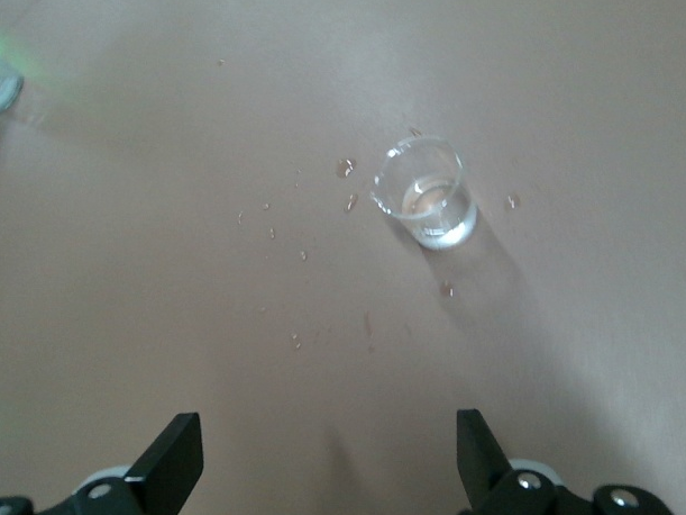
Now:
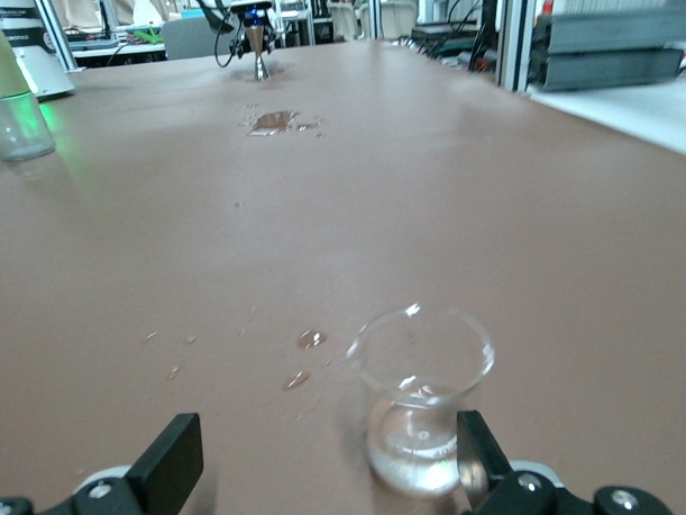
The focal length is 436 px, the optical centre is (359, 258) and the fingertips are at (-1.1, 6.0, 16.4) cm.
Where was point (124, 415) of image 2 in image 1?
[263, 272]
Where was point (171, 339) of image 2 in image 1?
[254, 211]
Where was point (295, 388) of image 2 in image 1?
[353, 208]
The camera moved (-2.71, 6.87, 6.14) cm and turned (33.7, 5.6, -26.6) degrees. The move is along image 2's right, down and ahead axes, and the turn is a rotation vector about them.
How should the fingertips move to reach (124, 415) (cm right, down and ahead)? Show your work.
Match in image 1: (263, 272)
Lens distortion: small
Corrected for the turn = (263, 272) rotated by (-33.7, -5.6, 26.6) degrees = (132, 490)
Parallax in y = 490 - 415 = 75 px
Pixels from centre = 490 - 258 = 232 px
Depth = (focal length × move down - pixels from centre × move ahead) / parallax = (436 × 6.87 - 232 × 6.14) / 75 = (2995.32 - 1424.48) / 75 = 1570.84 / 75 = 20.9 cm
Right of the camera ≈ -11.4 cm
Down from the camera ≈ 7.6 cm
Offset = (right, down, depth) - fingertips = (-11.4, 7.6, 20.9) - (-1.1, 6.0, 16.4) = (-10.3, 1.6, 4.5) cm
Between the fingers? no
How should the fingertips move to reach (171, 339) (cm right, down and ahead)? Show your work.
Match in image 1: (254, 211)
Lens distortion: small
Corrected for the turn = (254, 211) rotated by (-33.7, -5.6, 26.6) degrees = (169, 415)
Parallax in y = 415 - 339 = 76 px
Pixels from centre = 415 - 258 = 157 px
Depth = (focal length × move down - pixels from centre × move ahead) / parallax = (436 × 6.87 - 157 × 6.14) / 76 = (2995.32 - 963.98) / 76 = 2031.34 / 76 = 26.7 cm
Right of the camera = (x - centre x) × depth / focal length = (171 - 359) × 26.7 / 436 = -11.5 cm
Down from the camera = (y - centre y) × depth / focal length = (339 - 258) × 26.7 / 436 = 5.0 cm
Offset = (right, down, depth) - fingertips = (-11.5, 5.0, 26.7) - (-1.1, 6.0, 16.4) = (-10.4, -1.0, 10.3) cm
Between the fingers? no
